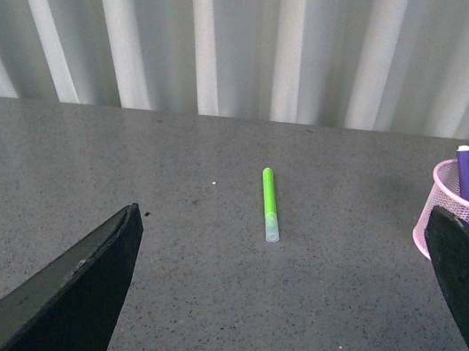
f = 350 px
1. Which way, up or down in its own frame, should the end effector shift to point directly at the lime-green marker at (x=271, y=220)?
down
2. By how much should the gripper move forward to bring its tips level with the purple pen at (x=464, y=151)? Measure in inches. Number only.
10
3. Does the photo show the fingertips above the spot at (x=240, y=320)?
yes
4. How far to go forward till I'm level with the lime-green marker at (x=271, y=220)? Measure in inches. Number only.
10
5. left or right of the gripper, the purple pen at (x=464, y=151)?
right
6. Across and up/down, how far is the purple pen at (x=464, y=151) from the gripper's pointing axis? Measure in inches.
right: 9 and down: 5
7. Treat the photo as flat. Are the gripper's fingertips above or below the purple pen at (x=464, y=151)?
below
